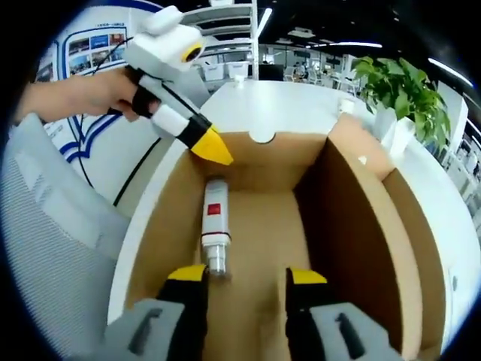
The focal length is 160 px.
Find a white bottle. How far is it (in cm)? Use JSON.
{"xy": [216, 235], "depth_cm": 14.9}
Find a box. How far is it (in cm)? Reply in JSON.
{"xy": [313, 208], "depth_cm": 19.2}
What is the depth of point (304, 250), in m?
0.16
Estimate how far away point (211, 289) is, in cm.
13.4
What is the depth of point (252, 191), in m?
0.22
